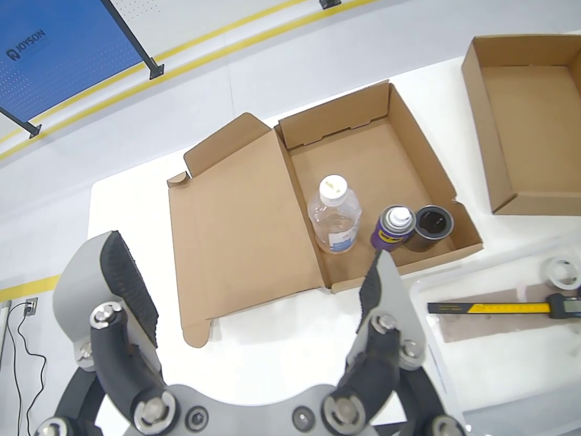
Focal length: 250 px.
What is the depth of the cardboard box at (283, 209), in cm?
44.2
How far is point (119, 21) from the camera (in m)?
1.702
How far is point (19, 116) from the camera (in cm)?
227.6
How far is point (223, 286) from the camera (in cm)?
44.3
